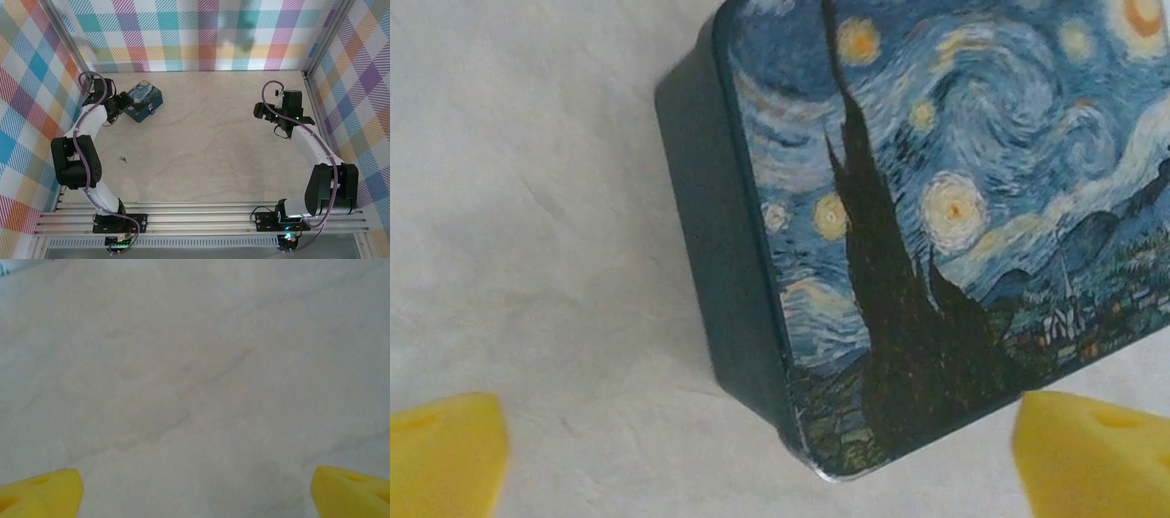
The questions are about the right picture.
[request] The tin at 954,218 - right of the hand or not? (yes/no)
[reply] yes
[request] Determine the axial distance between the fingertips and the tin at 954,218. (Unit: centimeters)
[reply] roughly 7.7 centimeters
